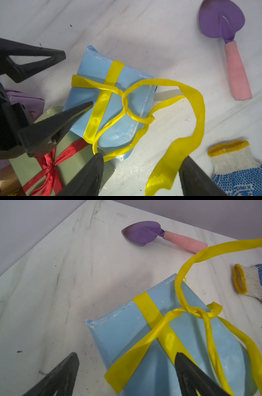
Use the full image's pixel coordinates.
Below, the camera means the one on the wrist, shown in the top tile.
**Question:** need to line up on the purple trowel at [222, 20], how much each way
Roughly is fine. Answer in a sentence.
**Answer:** For the TCP to aim directly at the purple trowel at [222, 20], the required in-plane correction is 15 cm right and 11 cm up.

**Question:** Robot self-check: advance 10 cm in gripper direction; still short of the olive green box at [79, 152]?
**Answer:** No.

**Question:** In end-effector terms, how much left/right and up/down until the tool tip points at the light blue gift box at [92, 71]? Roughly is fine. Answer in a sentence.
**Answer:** The sideways and vertical offset from the gripper's axis to the light blue gift box at [92, 71] is 8 cm left and 4 cm up.

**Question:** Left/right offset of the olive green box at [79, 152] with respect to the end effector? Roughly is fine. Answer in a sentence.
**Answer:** Seen from the wrist camera, the olive green box at [79, 152] is offset from the fingertips by 11 cm left.

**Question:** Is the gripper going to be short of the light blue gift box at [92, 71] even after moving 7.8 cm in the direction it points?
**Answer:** Yes.

